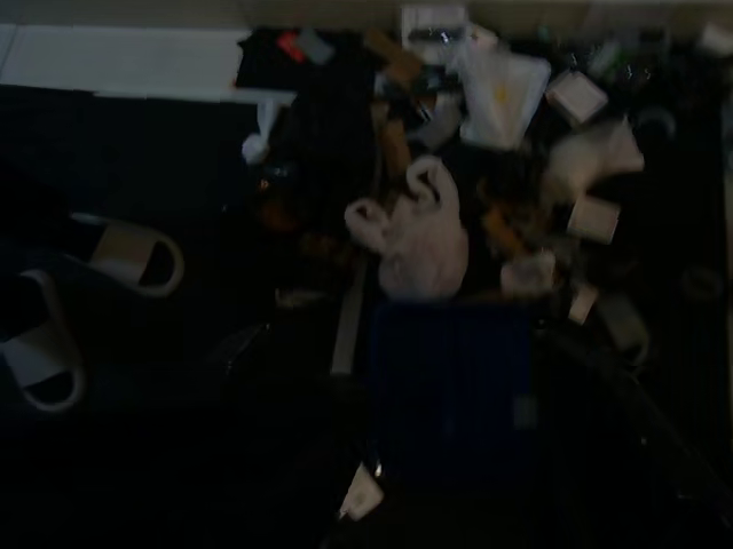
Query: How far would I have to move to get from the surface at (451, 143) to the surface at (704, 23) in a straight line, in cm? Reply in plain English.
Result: Measured in 3D, the distance from the surface at (451, 143) to the surface at (704, 23) is 37.7 centimetres.
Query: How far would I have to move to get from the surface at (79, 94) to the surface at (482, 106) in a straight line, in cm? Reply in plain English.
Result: Measured in 3D, the distance from the surface at (79, 94) to the surface at (482, 106) is 66.4 centimetres.
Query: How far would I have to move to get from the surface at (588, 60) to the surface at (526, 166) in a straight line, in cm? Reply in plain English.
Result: Measured in 3D, the distance from the surface at (588, 60) to the surface at (526, 166) is 20.4 centimetres.
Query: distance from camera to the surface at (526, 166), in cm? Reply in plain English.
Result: Judging by eye, the surface at (526, 166) is 61.1 centimetres from the camera.
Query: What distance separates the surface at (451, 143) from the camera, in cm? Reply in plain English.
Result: In camera coordinates, the surface at (451, 143) has a depth of 68.2 centimetres.
